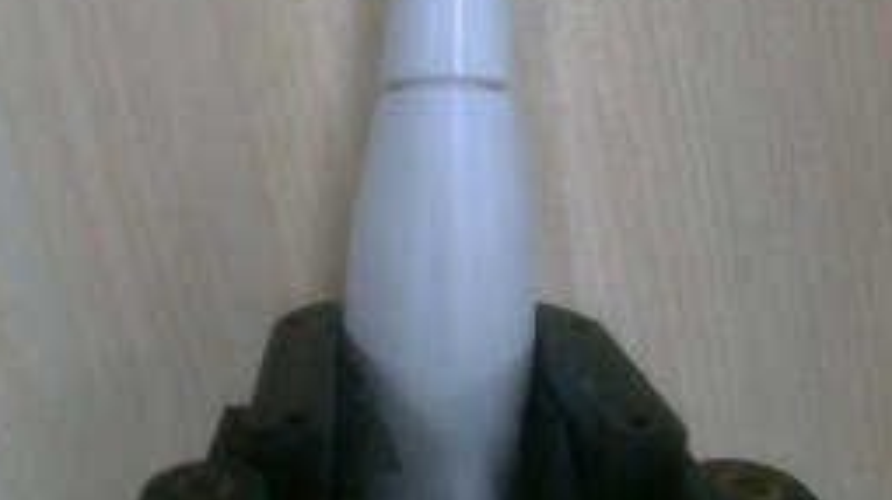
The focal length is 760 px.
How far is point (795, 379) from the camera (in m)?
0.12
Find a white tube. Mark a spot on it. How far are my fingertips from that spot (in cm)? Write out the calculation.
Where the fingertips would meet: pixel (419, 355), depth ≈ 11.2 cm
White tube: pixel (439, 288), depth ≈ 8.0 cm
Ahead = object depth - fingertip depth = 8.0 - 11.2 = -3.2 cm
Right of the fingertips ≈ 0.0 cm
Down from the fingertips ≈ -0.9 cm
Distance = √(ahead² + right² + down²) = √((-3.2)² + 0.0² + (-0.9)²) = 3.3 cm
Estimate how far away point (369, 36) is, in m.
0.10
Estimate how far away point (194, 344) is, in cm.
11.1
